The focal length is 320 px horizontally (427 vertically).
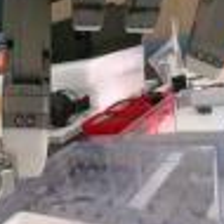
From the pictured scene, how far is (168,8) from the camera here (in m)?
3.033

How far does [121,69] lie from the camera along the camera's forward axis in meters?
1.365

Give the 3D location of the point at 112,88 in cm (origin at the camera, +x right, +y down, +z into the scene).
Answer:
(-0.4, -6.9, 129.8)

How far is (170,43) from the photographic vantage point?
48.00 inches

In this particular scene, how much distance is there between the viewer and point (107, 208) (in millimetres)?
349

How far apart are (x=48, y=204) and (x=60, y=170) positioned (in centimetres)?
7.5

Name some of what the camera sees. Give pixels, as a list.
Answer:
- larger nut [5, 159]

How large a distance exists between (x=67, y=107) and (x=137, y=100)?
9.05 inches

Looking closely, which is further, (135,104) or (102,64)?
(102,64)

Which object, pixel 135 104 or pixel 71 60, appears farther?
pixel 71 60

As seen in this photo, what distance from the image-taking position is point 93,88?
47.55 inches

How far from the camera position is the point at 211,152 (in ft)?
0.850

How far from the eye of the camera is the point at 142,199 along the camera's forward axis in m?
0.316

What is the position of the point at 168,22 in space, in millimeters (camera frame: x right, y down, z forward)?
(500, -607, 3045)

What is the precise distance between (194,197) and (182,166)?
0.84 inches

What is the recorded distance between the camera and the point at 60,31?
1.410 meters

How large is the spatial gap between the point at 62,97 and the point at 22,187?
2.045 feet

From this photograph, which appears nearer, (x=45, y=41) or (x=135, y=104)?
(x=45, y=41)
